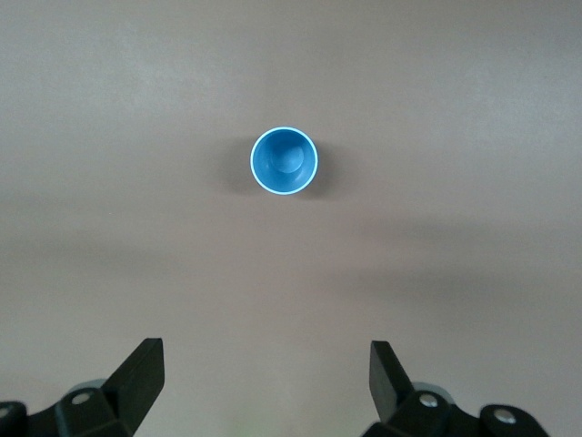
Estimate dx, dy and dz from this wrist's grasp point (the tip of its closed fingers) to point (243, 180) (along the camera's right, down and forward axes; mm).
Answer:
(-63, -118, 357)

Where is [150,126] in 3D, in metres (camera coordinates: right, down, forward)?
(-0.206, -0.135, 0.505)

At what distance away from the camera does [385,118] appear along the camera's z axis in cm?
49.7

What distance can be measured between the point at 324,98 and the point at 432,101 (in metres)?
0.15

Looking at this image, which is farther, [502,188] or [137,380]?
[502,188]

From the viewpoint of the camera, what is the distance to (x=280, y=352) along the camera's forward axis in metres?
0.58

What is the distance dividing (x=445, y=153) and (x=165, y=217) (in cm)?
42.6

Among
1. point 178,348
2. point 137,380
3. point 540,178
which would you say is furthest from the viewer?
point 178,348

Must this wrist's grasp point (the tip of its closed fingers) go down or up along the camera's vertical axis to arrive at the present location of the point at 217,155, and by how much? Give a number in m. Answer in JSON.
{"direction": "up", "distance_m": 0.154}

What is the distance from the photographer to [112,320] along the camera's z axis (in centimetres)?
57.8

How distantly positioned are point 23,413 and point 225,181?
1.426 feet

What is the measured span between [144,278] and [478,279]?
0.53 m

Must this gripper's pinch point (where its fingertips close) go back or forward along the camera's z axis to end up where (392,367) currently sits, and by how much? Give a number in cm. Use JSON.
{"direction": "back", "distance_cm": 4.1}

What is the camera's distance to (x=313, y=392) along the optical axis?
23.70 inches

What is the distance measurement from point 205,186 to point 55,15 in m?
0.30

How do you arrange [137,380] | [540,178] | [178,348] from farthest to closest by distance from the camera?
1. [178,348]
2. [540,178]
3. [137,380]

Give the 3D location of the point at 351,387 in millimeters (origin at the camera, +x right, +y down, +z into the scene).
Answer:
(99, 286, 598)

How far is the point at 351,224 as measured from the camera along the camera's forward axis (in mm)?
533

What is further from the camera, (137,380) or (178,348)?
(178,348)

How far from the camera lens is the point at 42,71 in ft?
1.61

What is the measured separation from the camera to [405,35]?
0.47 metres

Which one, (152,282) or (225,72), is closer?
(225,72)

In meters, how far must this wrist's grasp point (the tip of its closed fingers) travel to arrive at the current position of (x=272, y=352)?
0.45

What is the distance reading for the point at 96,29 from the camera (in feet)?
1.56

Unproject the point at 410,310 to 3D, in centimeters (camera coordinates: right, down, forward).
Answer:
(18.8, 14.6, 56.4)

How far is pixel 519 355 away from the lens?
1.894ft

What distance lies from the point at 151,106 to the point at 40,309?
15.16 inches
